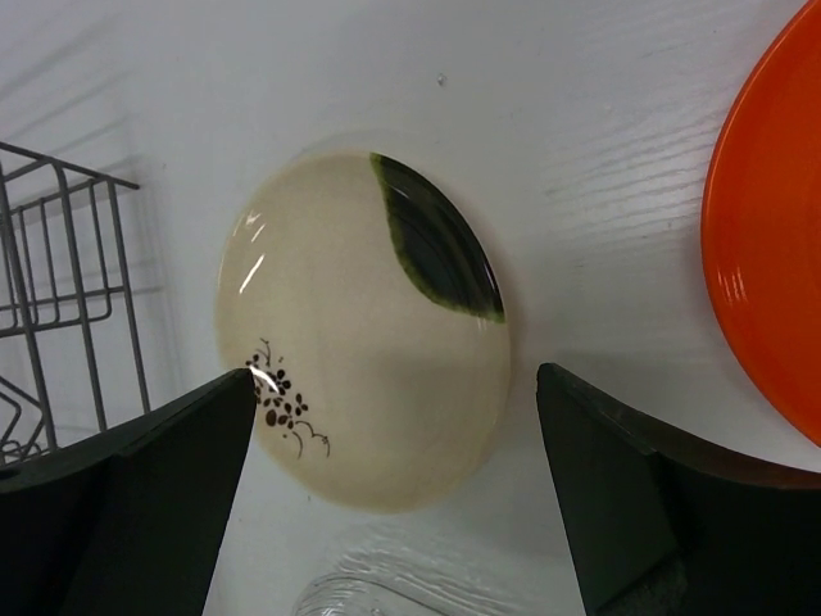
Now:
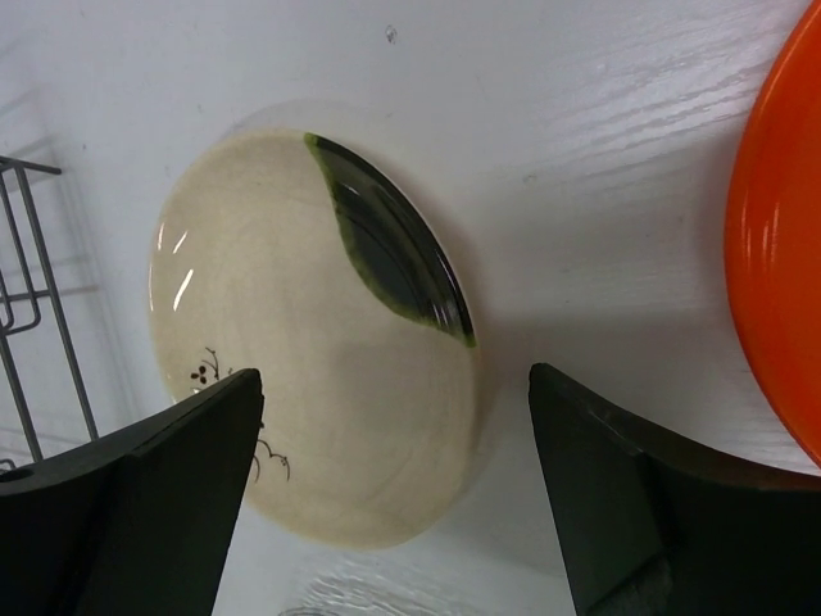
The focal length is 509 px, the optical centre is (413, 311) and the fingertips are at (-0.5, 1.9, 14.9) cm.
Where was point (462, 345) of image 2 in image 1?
[493, 323]
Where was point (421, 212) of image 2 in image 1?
[465, 217]
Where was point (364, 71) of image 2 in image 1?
[419, 107]
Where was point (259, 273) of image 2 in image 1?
[315, 273]
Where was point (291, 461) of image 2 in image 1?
[331, 440]
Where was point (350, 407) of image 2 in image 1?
[388, 389]
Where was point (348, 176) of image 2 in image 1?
[405, 187]
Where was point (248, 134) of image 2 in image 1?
[320, 153]
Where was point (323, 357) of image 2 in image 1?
[366, 345]
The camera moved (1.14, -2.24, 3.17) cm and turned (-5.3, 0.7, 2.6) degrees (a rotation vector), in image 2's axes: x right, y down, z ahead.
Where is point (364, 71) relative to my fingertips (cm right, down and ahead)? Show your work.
In image 1: (419, 107)
Lens distortion: small
With the camera's turn undone = (419, 107) rotated by (5.3, -0.7, -2.6) degrees = (402, 50)
Disparity in x = 402 - 364 = 38 px
Pixels from centre = 402 - 413 = -11 px
Depth = (focal length * move right - pixels from centre * move ahead) / disparity = (509 * 1.14 - (-11) * 3.17) / 38 = (580.26 - (-34.87)) / 38 = 615.13 / 38 = 16.2 cm
Right of the camera = (x - centre x) * depth / focal length = (364 - 413) * 16.2 / 509 = -1.6 cm
Down from the camera = (y - centre y) * depth / focal length = (71 - 311) * 16.2 / 509 = -7.6 cm
Offset = (right, down, depth) - fingertips = (-1.6, -7.6, 16.2) - (-0.5, 1.9, 14.9) = (-1.1, -9.5, 1.3) cm
Would the fingertips close on that exact spot? no
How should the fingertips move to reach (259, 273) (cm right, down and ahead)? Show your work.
In image 1: (315, 273)
Lens distortion: small
With the camera's turn undone = (315, 273) rotated by (5.3, -0.7, -2.6) degrees = (305, 230)
Disparity in x = 305 - 259 = 46 px
Pixels from centre = 305 - 413 = -108 px
Depth = (focal length * move right - pixels from centre * move ahead) / disparity = (509 * 1.14 - (-108) * 3.17) / 46 = (580.26 - (-342.36)) / 46 = 922.62 / 46 = 20.1 cm
Right of the camera = (x - centre x) * depth / focal length = (259 - 413) * 20.1 / 509 = -6.1 cm
Down from the camera = (y - centre y) * depth / focal length = (273 - 311) * 20.1 / 509 = -1.5 cm
Offset = (right, down, depth) - fingertips = (-6.1, -1.5, 20.1) - (-0.5, 1.9, 14.9) = (-5.6, -3.4, 5.2) cm
Would the fingertips close on that exact spot? no
